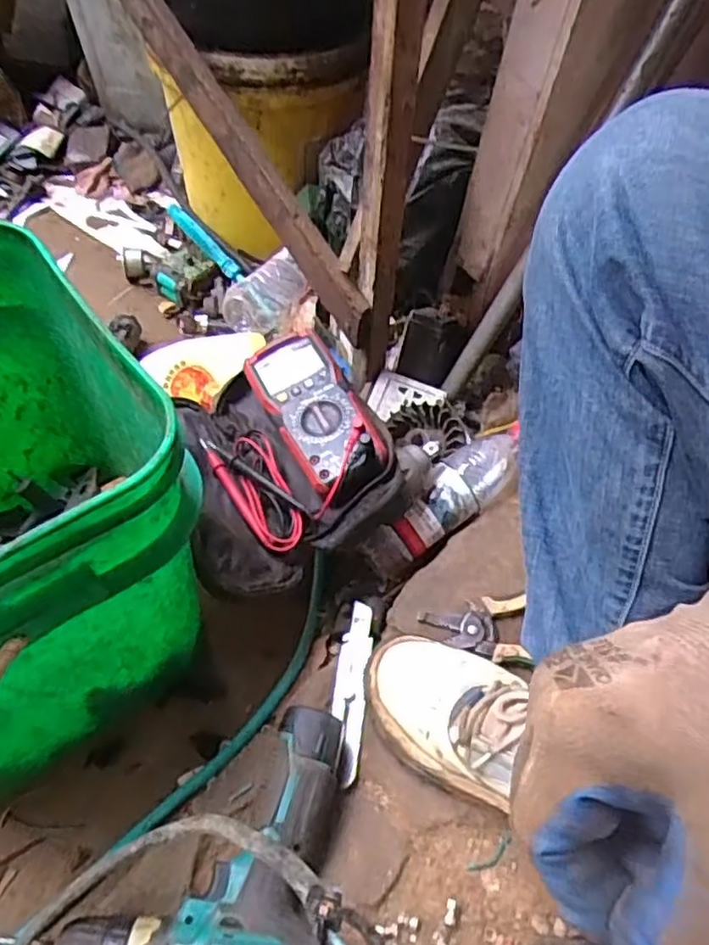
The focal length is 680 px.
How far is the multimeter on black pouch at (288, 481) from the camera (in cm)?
66.9
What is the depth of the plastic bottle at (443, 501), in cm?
70.5
